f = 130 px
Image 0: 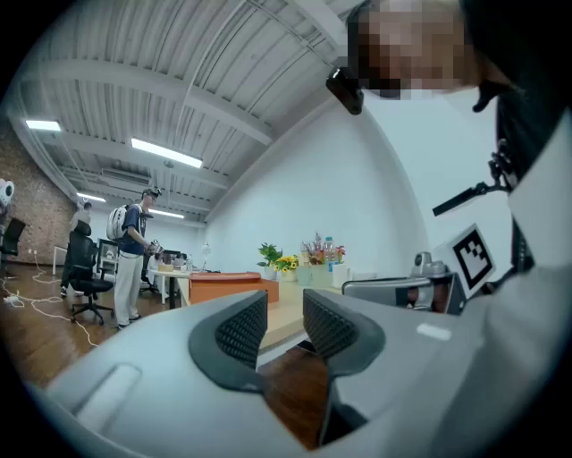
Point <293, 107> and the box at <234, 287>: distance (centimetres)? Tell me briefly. I'd say 251 cm.
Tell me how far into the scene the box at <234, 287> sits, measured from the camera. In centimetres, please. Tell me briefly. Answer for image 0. 32 cm or so.
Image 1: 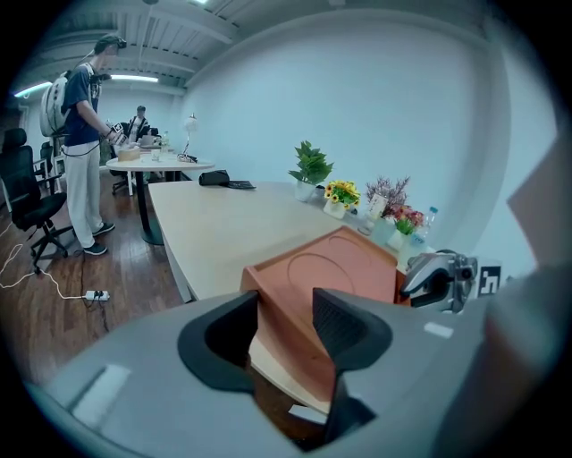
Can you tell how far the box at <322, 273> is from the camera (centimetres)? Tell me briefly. Close to 15 cm.
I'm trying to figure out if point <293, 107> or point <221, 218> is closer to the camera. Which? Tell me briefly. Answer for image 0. The nearer one is point <293, 107>.
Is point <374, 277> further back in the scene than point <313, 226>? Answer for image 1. No
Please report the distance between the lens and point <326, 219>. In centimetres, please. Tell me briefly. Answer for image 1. 55 cm from the camera.
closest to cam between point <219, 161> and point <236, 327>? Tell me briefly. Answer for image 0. Point <236, 327>.
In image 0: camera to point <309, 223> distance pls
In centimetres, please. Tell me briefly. That's 142 cm.
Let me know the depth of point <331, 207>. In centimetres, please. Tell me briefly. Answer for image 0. It's roughly 126 cm from the lens.
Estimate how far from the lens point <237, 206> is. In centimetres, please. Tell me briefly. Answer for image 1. Roughly 42 cm.
